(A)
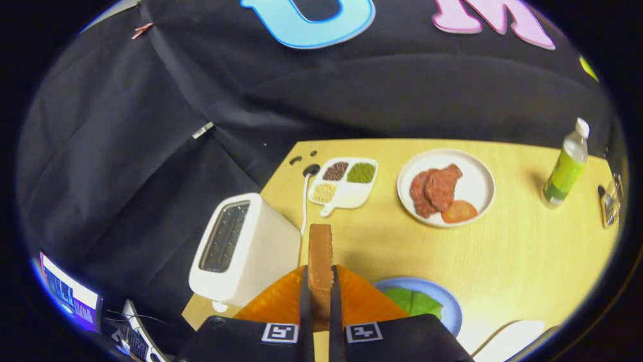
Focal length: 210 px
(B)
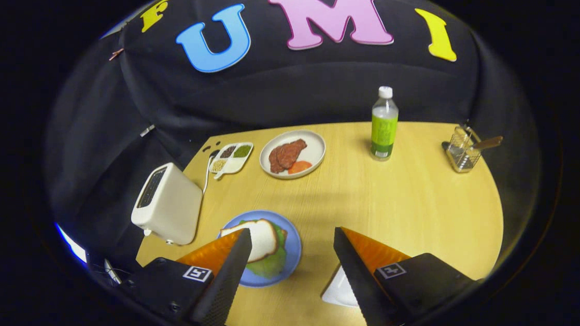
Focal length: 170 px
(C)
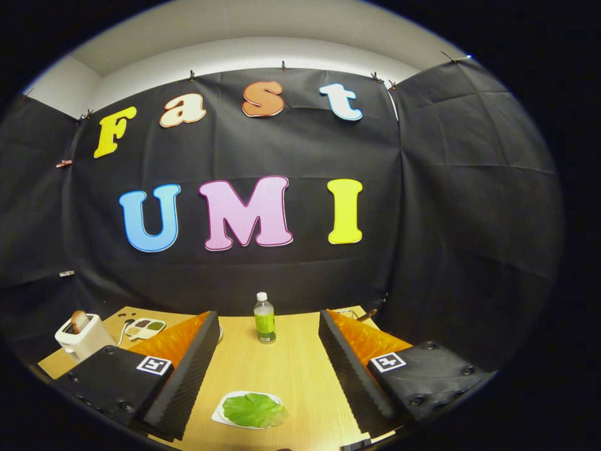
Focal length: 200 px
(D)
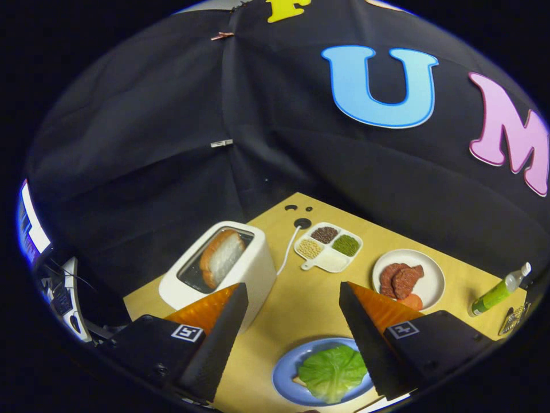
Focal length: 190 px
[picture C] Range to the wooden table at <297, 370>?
424 millimetres from the camera.
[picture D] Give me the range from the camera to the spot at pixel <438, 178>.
Roughly 350 millimetres.
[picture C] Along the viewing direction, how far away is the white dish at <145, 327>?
526 millimetres, roughly.
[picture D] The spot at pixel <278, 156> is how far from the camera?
Somewhere near 799 millimetres.
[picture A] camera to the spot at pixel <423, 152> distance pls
481 millimetres from the camera.
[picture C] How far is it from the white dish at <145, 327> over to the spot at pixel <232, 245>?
It comes to 544 millimetres.
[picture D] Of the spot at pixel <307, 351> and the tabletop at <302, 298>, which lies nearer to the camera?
The spot at pixel <307, 351> is closer.
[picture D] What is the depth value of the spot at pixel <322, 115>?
It's roughly 520 millimetres from the lens.
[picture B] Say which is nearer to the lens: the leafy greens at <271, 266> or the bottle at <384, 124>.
The leafy greens is closer.
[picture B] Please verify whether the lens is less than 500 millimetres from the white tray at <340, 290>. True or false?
True
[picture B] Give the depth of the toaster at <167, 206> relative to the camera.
It's 317 millimetres away.
